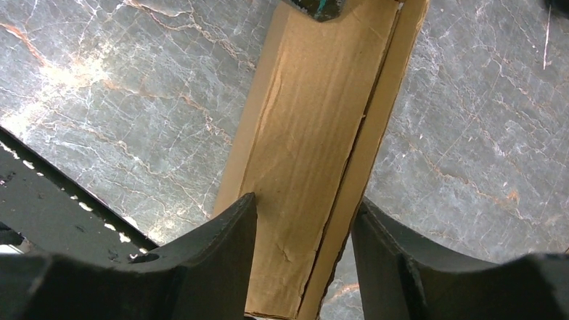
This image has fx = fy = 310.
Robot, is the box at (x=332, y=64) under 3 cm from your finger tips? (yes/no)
no
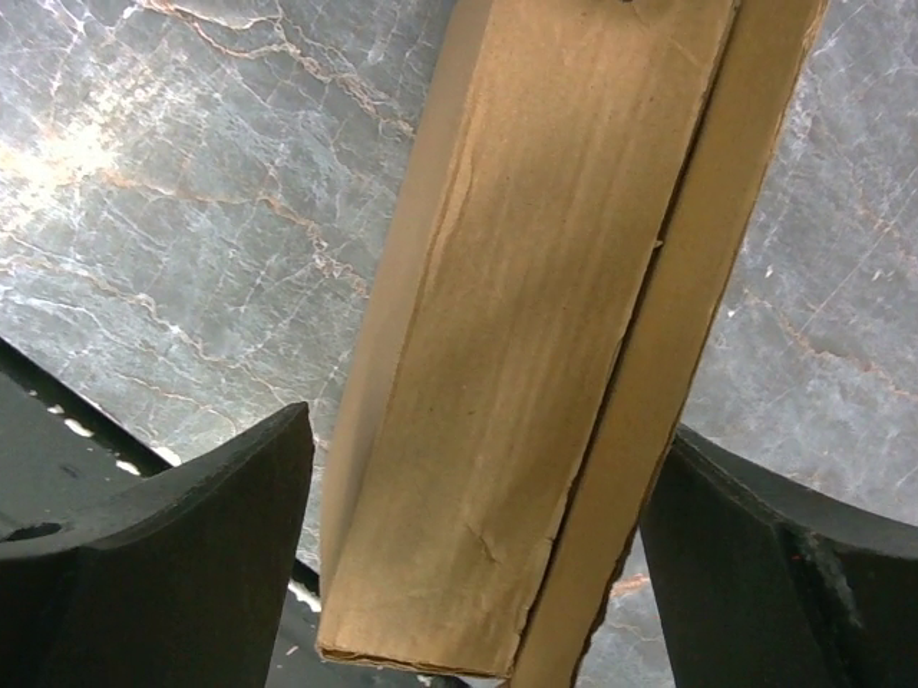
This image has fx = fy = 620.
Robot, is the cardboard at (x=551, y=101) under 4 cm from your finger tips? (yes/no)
no
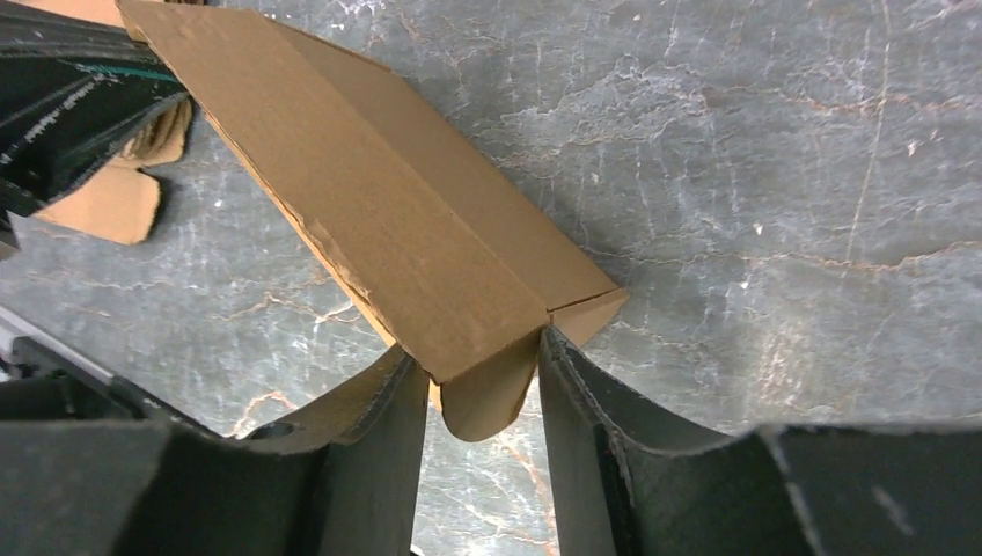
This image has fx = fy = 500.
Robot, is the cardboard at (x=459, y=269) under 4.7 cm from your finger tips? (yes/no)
yes
